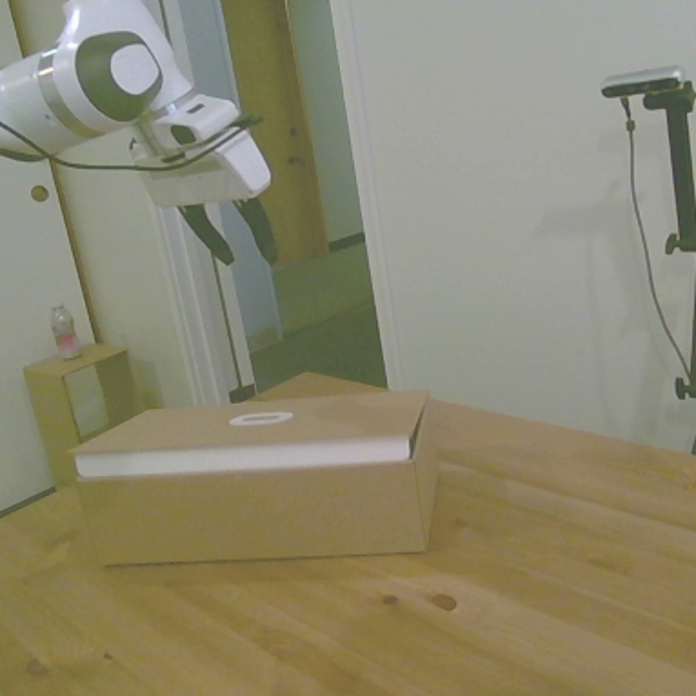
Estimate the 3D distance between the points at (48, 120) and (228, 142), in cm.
17.5
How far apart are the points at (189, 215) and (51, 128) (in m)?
0.225
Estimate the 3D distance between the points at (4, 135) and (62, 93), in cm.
8.7
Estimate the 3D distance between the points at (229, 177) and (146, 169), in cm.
14.8
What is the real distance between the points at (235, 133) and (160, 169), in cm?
14.1
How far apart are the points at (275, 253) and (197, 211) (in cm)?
11.5
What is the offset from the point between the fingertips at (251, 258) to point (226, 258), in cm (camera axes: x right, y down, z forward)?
-3.7, -0.1, 1.7
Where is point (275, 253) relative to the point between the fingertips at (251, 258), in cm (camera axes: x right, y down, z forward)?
3.7, -0.5, -3.1
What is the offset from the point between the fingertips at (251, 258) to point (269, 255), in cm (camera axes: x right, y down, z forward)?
3.1, -0.3, -3.9
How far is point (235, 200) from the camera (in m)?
0.842
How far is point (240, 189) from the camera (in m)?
0.811
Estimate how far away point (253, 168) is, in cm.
79.9
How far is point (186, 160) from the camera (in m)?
0.835
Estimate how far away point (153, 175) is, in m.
0.890
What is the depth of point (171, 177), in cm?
86.7
